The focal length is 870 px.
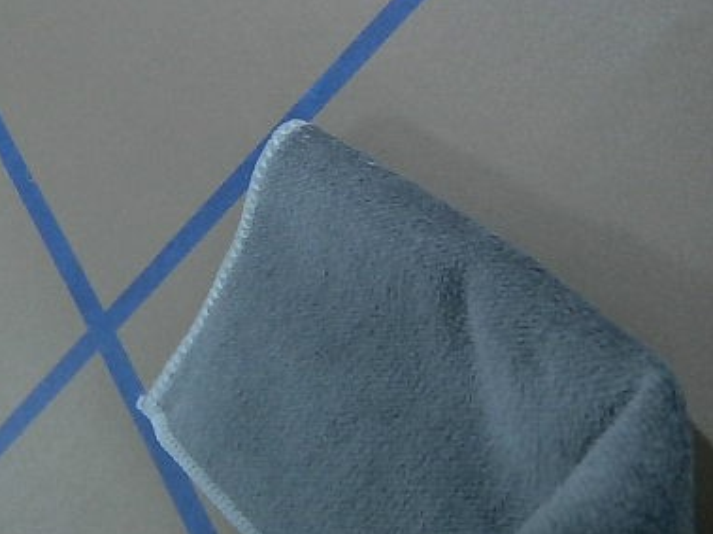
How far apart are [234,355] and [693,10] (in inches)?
7.31

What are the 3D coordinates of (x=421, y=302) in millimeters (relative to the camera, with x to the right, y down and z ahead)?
(20, 11, 263)

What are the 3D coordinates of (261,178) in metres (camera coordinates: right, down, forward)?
(-0.033, -0.031, 0.304)

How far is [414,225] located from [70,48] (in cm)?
20.6

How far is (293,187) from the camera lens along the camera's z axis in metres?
0.294

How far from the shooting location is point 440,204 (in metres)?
0.270

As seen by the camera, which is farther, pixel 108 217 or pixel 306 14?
pixel 108 217

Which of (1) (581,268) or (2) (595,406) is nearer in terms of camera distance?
(2) (595,406)

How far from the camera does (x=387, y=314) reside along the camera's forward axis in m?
0.271

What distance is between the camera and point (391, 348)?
10.63 inches

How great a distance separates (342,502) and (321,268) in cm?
7.3

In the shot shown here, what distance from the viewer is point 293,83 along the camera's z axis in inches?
12.49

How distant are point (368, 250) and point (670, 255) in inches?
3.59

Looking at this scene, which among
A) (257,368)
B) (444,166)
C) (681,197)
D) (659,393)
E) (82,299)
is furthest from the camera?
(82,299)

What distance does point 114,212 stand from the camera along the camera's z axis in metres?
0.356

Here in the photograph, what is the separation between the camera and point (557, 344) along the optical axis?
23.6 centimetres

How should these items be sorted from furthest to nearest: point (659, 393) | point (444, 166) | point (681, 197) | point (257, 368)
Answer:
point (257, 368) > point (444, 166) > point (681, 197) > point (659, 393)

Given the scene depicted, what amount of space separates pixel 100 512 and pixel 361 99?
178mm

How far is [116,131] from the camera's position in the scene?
0.363 m

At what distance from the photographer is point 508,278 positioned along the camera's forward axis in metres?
0.248

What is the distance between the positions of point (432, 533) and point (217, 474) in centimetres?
8.4

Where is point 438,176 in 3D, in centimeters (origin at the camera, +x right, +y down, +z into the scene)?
(2.7, -2.9, 28.0)

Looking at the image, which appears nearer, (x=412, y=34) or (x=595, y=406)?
(x=595, y=406)
